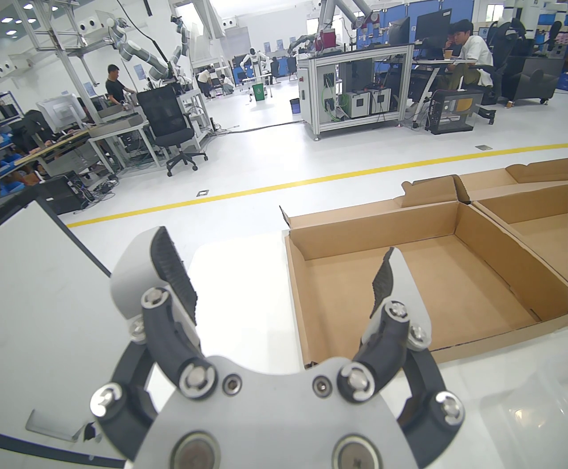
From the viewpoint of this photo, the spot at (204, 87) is 5.50 metres away.
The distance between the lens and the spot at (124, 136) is 3.35 metres.
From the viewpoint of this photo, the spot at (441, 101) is 2.30 metres away.
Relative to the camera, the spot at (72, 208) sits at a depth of 2.61 metres.
